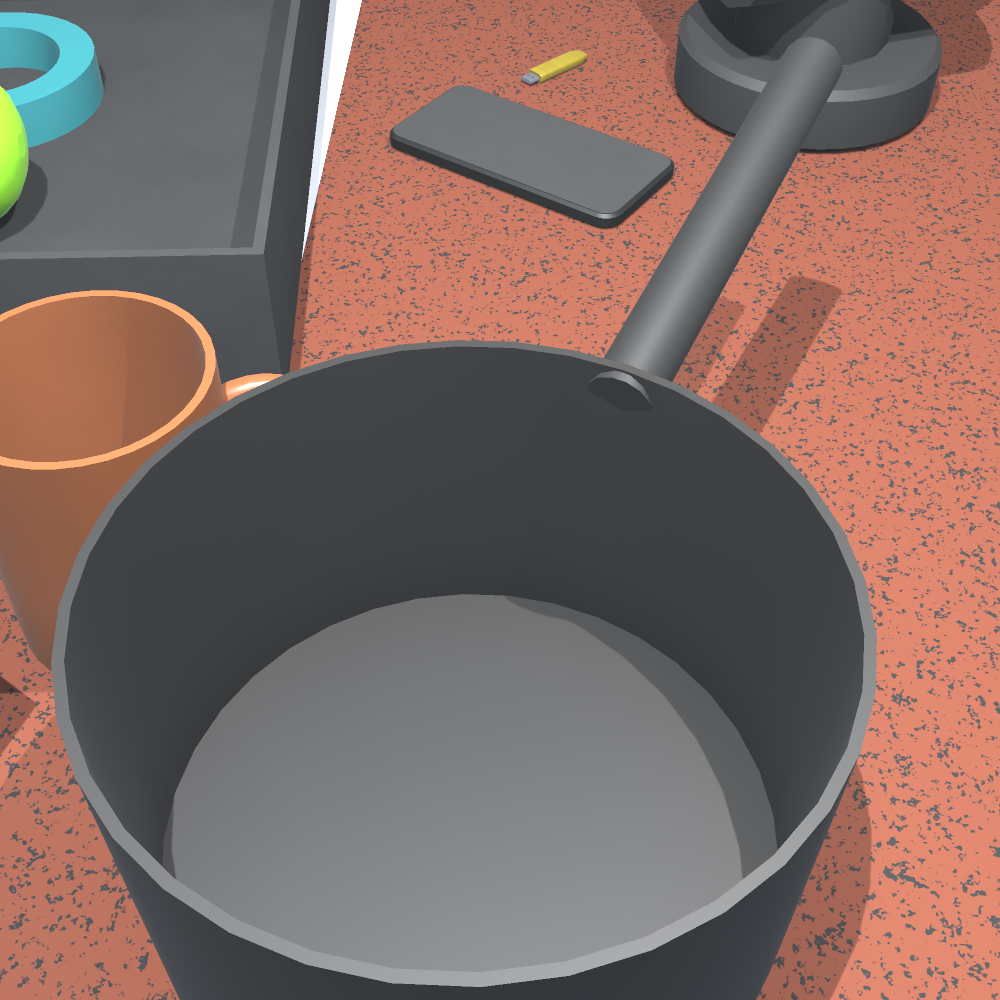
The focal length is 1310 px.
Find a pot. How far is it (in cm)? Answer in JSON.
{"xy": [479, 660], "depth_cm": 44.8}
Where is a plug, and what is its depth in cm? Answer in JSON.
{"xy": [555, 67], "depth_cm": 74.0}
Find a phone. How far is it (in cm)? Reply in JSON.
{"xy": [534, 155], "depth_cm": 66.9}
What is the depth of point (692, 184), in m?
0.666
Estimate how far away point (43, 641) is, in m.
0.435
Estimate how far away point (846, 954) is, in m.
0.379
